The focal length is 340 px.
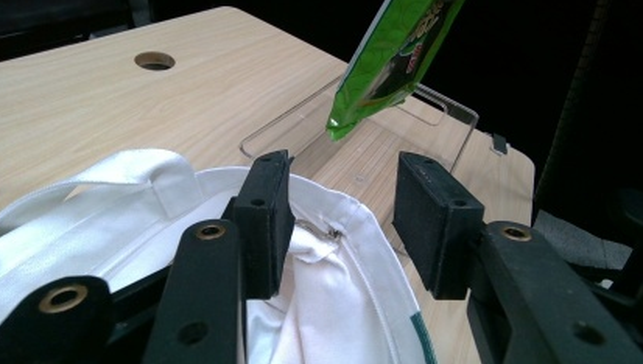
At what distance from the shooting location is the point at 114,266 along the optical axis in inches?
7.26

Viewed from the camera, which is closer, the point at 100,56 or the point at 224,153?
the point at 224,153

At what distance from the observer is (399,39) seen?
6.97 inches

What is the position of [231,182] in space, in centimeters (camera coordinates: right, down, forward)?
(-5.6, 0.0, 20.8)

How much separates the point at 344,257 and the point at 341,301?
28 millimetres

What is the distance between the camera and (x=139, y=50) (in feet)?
1.472

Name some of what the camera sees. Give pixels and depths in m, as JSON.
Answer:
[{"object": "tray", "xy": [449, 111], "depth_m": 0.431}]

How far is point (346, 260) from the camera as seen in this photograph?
0.220m

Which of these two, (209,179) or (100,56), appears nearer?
(209,179)

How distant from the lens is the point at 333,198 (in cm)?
21.5

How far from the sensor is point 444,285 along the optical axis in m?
0.085

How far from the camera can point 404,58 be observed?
0.211 m

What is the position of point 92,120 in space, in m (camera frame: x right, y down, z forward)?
(-0.234, -0.063, 0.342)

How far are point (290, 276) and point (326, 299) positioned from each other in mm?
36

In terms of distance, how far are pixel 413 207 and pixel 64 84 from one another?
0.426m

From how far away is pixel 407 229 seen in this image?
4.07 inches

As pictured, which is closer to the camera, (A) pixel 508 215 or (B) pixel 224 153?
(B) pixel 224 153

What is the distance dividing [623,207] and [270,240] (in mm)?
480
